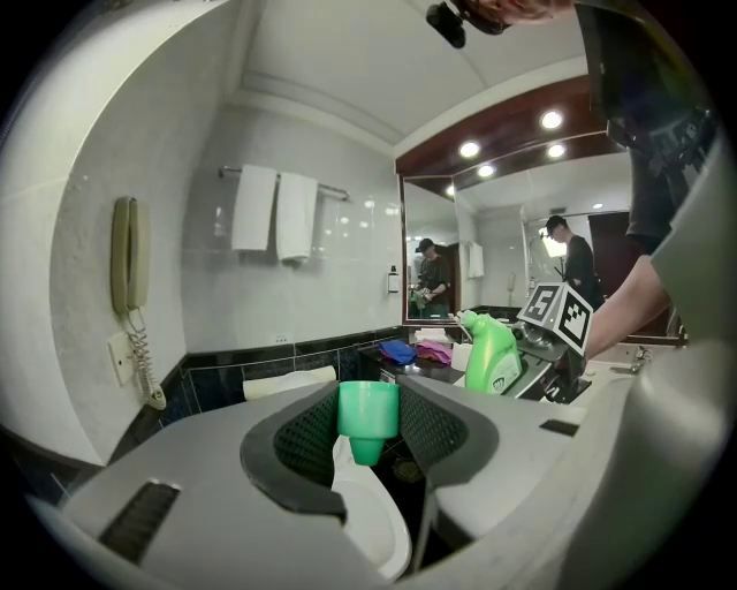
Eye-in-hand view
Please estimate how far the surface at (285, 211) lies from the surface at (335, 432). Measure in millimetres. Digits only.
746
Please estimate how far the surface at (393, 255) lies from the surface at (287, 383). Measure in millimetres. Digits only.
906
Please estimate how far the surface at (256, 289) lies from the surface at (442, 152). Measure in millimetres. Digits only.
1271
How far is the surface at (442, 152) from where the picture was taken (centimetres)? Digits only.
84.7
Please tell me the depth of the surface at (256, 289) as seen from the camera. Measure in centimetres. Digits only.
65.4
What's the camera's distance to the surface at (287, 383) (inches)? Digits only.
20.9
